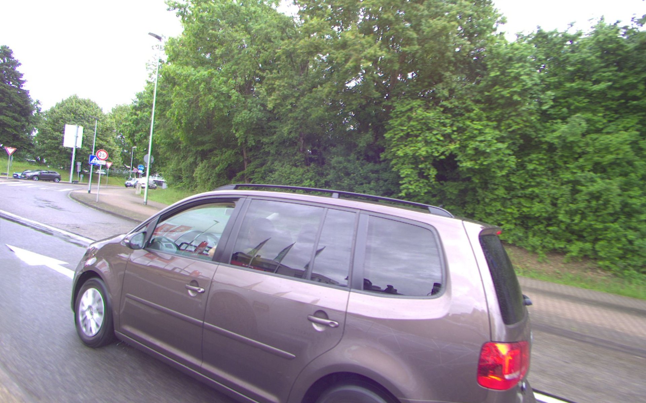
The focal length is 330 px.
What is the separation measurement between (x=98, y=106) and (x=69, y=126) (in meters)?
19.3

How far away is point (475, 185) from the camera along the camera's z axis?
13.4 m

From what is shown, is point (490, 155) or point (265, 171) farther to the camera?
point (265, 171)

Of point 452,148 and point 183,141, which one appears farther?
point 183,141

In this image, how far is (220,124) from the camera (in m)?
26.0

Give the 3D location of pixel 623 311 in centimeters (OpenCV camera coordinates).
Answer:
(671, 219, 745)

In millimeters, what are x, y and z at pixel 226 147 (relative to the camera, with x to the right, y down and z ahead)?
(-7306, -4522, 24891)

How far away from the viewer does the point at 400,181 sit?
15.1m

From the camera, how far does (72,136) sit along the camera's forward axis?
154 feet

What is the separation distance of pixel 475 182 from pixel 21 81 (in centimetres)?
7591

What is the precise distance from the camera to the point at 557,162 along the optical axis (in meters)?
12.3

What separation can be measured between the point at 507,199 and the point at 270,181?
1593 cm

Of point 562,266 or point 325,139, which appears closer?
point 562,266

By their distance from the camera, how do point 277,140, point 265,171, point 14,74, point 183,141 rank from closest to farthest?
1. point 277,140
2. point 265,171
3. point 183,141
4. point 14,74

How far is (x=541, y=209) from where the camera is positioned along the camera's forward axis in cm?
1207

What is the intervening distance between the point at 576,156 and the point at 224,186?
22.8 metres

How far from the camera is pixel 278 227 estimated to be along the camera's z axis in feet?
7.75

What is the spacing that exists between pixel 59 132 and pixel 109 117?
978 cm

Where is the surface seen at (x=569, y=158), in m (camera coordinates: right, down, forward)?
(8.86, -1.81, 12.01)

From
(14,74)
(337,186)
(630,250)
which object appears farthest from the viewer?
(14,74)

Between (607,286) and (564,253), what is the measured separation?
2030 millimetres

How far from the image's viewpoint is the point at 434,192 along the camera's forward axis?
48.0 ft

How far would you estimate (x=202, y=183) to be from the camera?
25.5 meters
